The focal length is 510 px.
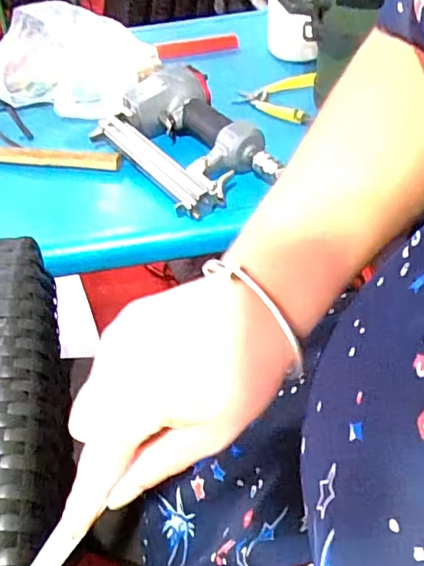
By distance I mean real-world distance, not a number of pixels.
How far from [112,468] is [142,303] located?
0.082m

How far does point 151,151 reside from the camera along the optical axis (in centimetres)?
62.1

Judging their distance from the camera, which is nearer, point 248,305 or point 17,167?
point 248,305

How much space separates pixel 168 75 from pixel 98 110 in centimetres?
12.3

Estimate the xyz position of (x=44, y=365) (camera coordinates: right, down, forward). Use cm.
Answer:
(-11.6, 5.7, 34.7)

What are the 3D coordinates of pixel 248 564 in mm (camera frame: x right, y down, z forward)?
(18, 144, 248)

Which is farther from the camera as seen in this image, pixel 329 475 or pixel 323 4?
pixel 323 4

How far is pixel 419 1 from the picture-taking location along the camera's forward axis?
242 mm

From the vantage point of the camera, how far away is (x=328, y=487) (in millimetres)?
167

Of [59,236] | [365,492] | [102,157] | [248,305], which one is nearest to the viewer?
[365,492]

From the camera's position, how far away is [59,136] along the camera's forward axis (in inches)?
28.90

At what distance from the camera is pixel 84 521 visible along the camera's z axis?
0.769 feet

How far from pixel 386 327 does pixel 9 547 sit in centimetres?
22.2

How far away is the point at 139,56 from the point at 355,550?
0.890 meters

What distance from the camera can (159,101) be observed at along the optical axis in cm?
68.7

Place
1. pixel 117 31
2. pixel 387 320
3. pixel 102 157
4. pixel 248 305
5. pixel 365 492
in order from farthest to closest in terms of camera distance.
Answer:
pixel 117 31 > pixel 102 157 > pixel 248 305 > pixel 387 320 > pixel 365 492

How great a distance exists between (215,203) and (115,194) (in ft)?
0.509

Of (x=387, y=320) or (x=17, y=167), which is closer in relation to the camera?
(x=387, y=320)

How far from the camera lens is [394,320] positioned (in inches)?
6.98

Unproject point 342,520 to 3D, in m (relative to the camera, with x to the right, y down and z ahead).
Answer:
(0.041, 0.075, 0.155)

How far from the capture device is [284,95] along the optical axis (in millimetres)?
791

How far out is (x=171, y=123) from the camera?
2.188 feet

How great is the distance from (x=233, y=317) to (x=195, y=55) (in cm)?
78.2
